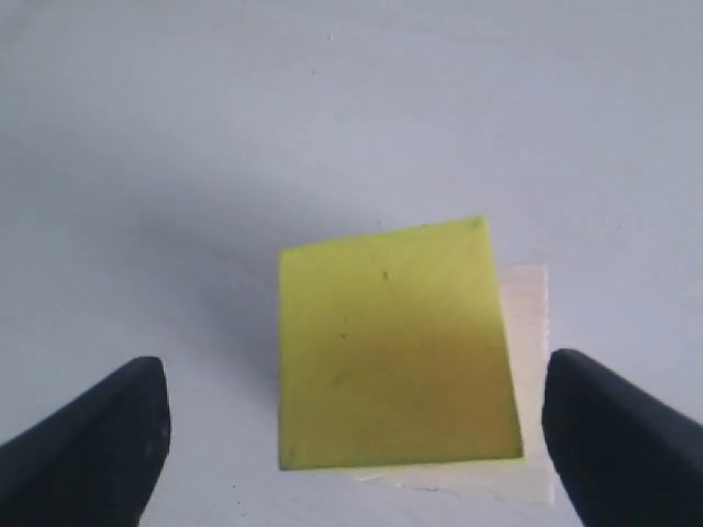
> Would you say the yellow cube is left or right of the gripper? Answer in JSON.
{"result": "right"}
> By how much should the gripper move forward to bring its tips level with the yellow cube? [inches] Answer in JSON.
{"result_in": 0.8}
